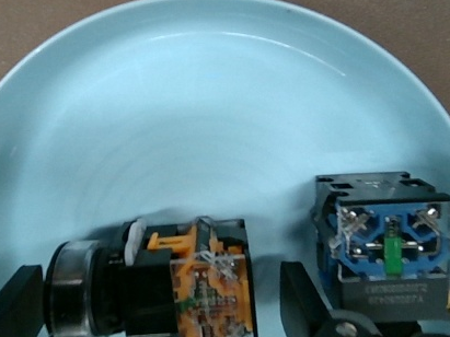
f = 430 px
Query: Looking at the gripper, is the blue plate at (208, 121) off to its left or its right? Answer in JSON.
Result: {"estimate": "right"}
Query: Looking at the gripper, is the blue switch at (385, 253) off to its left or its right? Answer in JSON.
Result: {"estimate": "right"}
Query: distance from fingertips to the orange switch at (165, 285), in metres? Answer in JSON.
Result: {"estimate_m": 0.034}
